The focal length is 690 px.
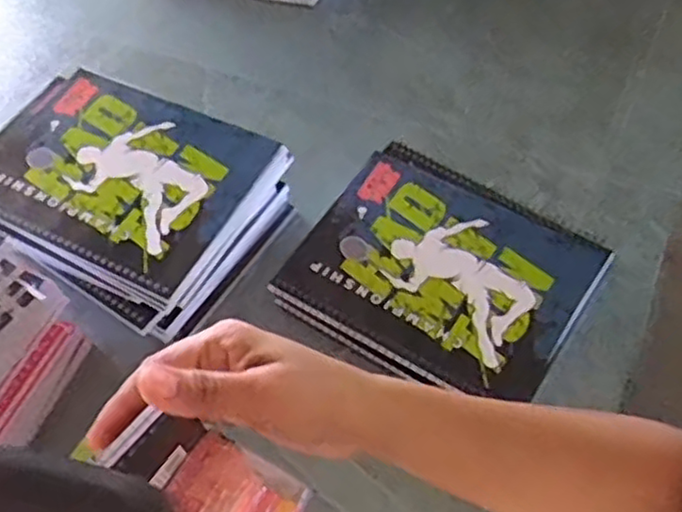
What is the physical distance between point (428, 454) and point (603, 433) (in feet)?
0.322

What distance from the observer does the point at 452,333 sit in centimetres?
47.6

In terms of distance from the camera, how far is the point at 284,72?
66.4cm

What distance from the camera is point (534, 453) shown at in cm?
35.7

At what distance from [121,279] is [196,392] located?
200 mm

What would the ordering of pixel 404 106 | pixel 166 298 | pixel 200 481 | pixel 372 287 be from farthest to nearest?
pixel 404 106 → pixel 372 287 → pixel 166 298 → pixel 200 481

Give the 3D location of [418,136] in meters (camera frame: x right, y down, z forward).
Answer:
(0.070, -0.108, 0.624)

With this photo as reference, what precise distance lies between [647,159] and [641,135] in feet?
0.075

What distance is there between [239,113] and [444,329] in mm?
303

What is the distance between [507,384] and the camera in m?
0.461

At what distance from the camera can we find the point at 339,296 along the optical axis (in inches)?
19.65

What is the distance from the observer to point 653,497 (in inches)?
14.31

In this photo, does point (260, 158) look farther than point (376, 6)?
No

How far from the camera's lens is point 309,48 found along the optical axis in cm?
68.6

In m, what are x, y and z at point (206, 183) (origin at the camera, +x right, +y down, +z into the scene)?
(-0.096, -0.052, 0.496)

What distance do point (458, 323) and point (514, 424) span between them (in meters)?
0.132

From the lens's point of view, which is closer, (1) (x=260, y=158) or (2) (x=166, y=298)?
(2) (x=166, y=298)

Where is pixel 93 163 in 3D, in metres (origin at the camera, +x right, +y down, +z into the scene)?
(-0.184, -0.069, 0.513)

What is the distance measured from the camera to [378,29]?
2.288 feet

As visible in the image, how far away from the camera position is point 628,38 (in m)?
0.631

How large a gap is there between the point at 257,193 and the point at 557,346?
240 millimetres

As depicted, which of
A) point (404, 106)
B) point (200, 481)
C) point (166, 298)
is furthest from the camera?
point (404, 106)

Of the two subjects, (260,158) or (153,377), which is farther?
(260,158)
